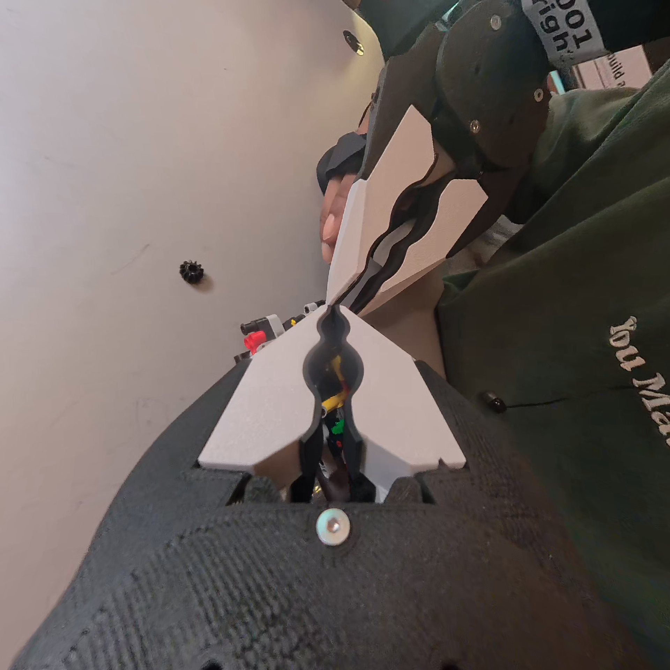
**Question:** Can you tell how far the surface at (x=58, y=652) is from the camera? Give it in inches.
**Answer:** 1.6in

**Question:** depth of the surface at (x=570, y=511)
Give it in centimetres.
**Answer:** 21.4cm

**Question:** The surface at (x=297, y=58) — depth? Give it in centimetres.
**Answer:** 30.2cm

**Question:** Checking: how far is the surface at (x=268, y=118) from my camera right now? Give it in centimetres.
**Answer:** 25.3cm

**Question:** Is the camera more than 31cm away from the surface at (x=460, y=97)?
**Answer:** no

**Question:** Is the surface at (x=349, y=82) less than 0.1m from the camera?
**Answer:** no

